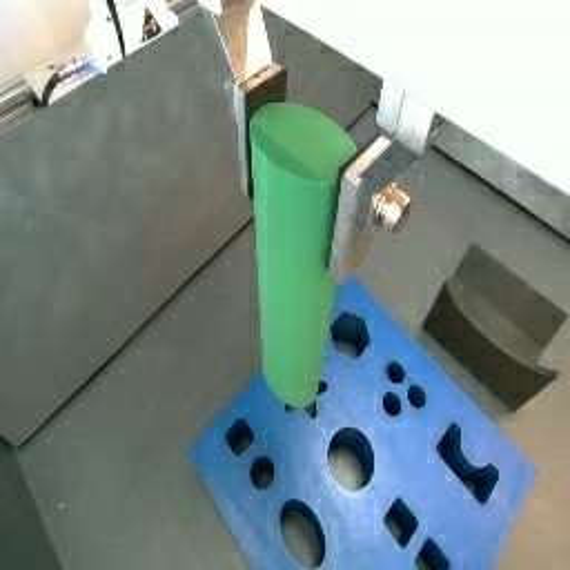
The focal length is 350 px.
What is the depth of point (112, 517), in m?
0.346
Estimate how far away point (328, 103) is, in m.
0.572
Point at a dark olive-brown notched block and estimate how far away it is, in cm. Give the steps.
Position in the image: (497, 323)
Endpoints: (468, 368), (531, 288)
Span in pixels = √((531 − 468)² + (368 − 288)²) = 102 px
True span ≈ 11.5 cm
Depth = focal length × true span / span in pixels = 350 × 11.5 / 102 = 39.5 cm
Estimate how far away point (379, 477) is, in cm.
31.3
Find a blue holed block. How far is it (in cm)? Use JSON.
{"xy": [232, 439], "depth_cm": 35.2}
